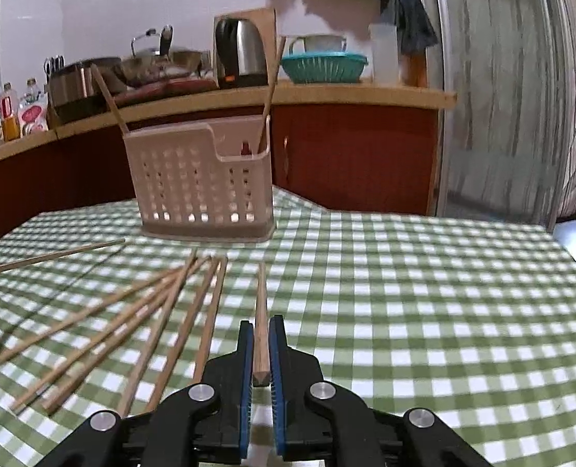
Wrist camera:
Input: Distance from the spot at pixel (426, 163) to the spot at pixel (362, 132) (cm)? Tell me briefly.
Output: My estimate is 15.9 centimeters.
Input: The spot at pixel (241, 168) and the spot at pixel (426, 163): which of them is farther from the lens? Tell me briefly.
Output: The spot at pixel (426, 163) is the more distant one.
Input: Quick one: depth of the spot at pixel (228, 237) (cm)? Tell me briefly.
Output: I'd estimate 38.6 centimeters.
